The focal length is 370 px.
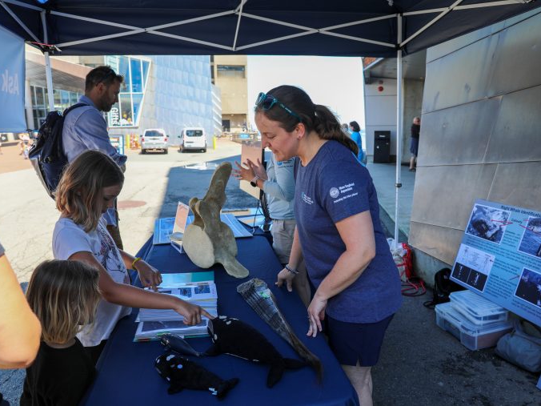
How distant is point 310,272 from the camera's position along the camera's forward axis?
5.13 ft

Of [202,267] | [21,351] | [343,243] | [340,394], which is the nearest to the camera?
[21,351]

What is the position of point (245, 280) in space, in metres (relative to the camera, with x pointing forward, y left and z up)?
(1.99, 0.13, -0.41)

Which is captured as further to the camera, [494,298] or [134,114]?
[134,114]

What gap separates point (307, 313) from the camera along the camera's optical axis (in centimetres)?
163

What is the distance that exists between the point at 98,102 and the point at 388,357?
294 cm

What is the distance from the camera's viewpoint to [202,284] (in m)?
1.82

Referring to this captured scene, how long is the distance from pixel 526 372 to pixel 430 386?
689 mm

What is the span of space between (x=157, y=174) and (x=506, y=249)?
1118 centimetres

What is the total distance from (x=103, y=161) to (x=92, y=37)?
2587 millimetres

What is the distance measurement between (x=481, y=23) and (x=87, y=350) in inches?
120

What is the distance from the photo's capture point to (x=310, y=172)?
1416 mm

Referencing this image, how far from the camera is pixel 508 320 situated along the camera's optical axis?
9.22ft

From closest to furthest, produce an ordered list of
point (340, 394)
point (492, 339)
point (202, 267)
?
1. point (340, 394)
2. point (202, 267)
3. point (492, 339)

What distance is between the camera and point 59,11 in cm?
330

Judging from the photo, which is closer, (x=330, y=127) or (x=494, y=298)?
(x=330, y=127)

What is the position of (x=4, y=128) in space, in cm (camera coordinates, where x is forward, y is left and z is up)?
(298, 212, 59)

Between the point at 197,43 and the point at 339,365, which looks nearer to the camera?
the point at 339,365

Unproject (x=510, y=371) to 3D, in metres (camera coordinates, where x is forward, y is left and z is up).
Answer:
(2.52, -1.61, -1.13)

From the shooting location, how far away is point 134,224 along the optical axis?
21.3ft

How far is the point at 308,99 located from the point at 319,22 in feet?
8.01

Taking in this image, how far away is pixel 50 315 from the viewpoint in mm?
1099

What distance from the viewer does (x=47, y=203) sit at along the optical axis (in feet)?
26.6
